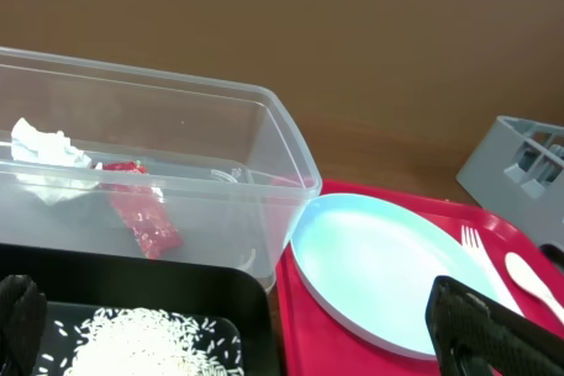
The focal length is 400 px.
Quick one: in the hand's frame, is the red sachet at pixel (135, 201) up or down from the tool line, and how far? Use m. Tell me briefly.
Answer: Shift 0.065 metres down.
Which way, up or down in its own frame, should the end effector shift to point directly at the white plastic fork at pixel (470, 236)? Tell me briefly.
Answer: You'd move down.
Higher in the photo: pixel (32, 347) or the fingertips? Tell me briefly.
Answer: In the photo, the fingertips appear higher than pixel (32, 347).
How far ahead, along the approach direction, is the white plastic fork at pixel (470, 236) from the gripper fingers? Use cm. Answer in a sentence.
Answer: To be level with the white plastic fork at pixel (470, 236), the gripper must still advance 28.1 centimetres.
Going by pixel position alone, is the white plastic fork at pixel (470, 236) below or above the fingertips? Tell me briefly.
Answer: In the image, the white plastic fork at pixel (470, 236) is above the fingertips.
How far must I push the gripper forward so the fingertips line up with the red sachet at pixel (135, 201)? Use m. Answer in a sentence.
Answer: Ignoring sideways offset, the red sachet at pixel (135, 201) is ahead of the fingertips along the gripper's pointing direction by 0.143 metres.
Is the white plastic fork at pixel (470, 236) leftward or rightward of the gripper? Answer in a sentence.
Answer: The lateral correction needed for the white plastic fork at pixel (470, 236) is to the right.
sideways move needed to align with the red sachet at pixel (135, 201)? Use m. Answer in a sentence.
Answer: The left-right offset of the red sachet at pixel (135, 201) with respect to the end effector is 0.064 metres to the left.
